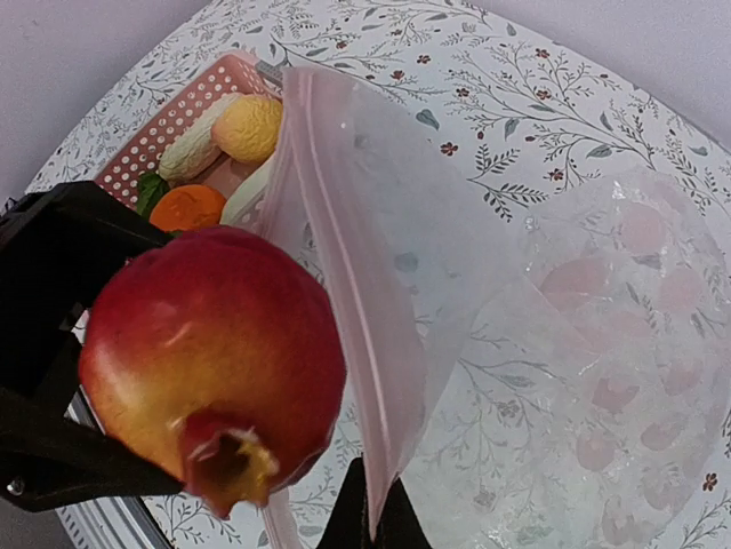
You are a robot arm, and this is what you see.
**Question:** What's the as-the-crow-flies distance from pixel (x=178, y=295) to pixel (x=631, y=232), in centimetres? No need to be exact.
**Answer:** about 35 cm

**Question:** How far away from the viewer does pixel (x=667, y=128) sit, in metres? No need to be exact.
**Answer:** about 0.32 m

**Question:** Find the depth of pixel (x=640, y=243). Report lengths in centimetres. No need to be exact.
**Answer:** about 29 cm

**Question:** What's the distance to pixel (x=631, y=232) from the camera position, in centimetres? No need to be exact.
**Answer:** about 29 cm

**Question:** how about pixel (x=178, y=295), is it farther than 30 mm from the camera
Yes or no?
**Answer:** yes

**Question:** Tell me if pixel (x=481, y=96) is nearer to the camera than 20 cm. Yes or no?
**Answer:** no

